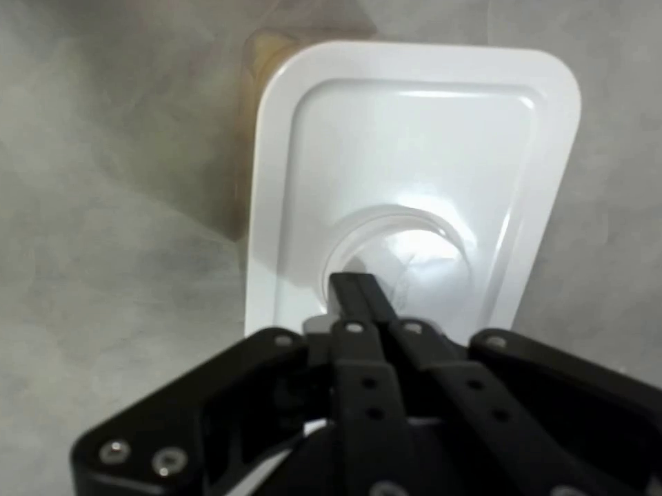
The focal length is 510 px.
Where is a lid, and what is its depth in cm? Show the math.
Location: (417, 145)
Endpoints: (251, 185), (555, 200)
Apparent size = √((555 − 251)² + (200 − 185)²) = 304 px
True size ≈ 11.0 cm
Distance = focal length × true size ÷ apparent size = 510 × 11.0 ÷ 304 = 18.5 cm
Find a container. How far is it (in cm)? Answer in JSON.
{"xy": [253, 75], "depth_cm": 30.4}
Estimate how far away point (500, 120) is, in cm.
16.7
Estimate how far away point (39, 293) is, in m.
0.359
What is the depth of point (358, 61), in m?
0.149
